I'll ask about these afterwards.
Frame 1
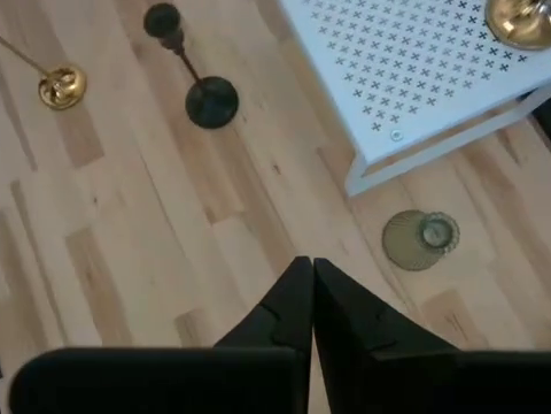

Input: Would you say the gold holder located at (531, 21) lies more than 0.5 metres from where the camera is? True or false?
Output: false
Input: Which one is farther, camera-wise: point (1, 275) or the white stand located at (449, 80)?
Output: point (1, 275)
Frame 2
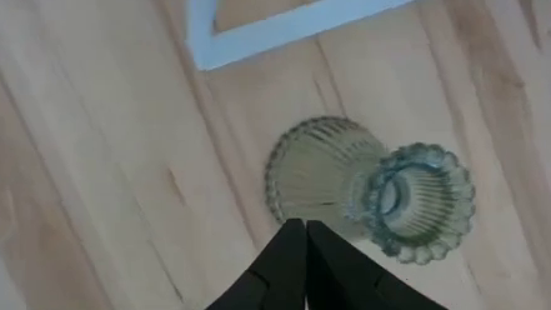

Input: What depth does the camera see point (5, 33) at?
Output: approx. 0.184 metres
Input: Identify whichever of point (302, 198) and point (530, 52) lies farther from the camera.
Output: point (530, 52)
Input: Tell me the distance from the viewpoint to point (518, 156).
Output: approx. 0.247 metres
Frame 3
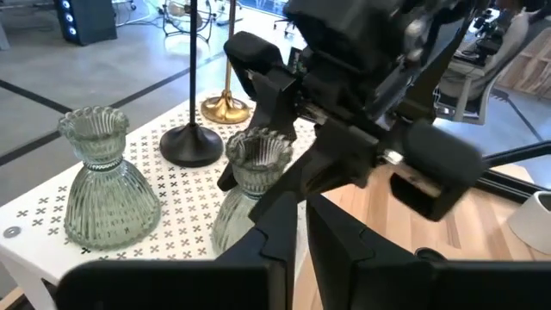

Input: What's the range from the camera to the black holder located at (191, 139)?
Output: approx. 0.304 metres
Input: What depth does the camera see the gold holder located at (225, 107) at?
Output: approx. 0.381 metres
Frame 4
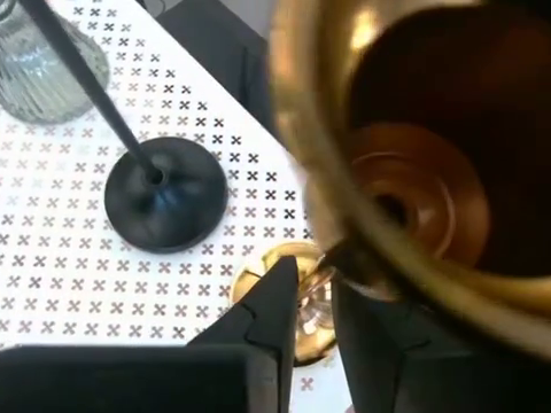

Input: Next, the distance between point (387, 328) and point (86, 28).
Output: approx. 0.274 metres
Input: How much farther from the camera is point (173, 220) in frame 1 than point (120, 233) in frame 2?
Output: 0.263 metres
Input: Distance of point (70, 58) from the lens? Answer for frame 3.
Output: approx. 2.587 metres
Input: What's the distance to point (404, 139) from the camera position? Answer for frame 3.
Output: approx. 0.149 metres
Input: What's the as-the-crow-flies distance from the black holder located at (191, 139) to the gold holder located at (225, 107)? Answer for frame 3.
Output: approx. 0.094 metres
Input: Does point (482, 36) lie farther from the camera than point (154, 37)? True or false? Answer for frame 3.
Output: false
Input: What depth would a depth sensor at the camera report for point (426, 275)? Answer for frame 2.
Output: approx. 0.236 metres
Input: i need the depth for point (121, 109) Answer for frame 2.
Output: approx. 0.196 metres
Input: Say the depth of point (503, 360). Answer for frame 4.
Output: approx. 0.037 metres
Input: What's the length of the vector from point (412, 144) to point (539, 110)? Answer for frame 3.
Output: approx. 5.271 metres
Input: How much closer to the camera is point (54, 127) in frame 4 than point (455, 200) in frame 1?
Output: 0.206 metres
